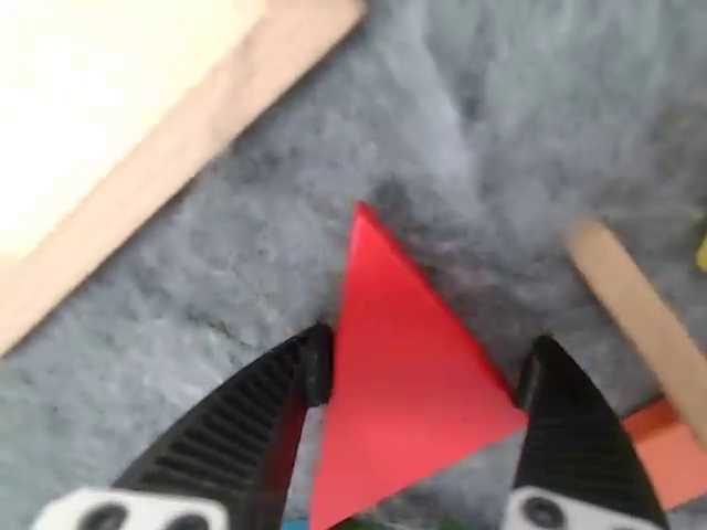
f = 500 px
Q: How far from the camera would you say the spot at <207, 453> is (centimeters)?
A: 8.4cm
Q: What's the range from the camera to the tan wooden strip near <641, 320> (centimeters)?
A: 9.3cm
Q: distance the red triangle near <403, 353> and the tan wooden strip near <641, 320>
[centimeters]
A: 4.7cm
